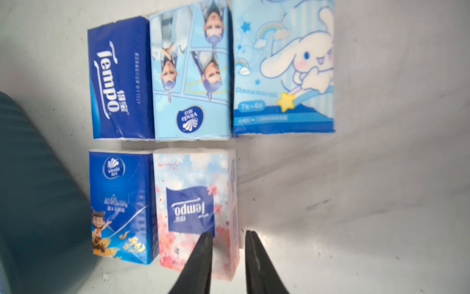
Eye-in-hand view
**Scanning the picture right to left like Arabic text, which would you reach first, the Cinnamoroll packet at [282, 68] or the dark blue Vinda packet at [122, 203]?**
the Cinnamoroll packet

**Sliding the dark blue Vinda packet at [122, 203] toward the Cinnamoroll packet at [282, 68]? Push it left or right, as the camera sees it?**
right

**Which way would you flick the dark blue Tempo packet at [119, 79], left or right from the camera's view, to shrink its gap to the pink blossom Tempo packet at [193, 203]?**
right

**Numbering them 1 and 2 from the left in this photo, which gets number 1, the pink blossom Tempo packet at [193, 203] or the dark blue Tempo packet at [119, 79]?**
the dark blue Tempo packet

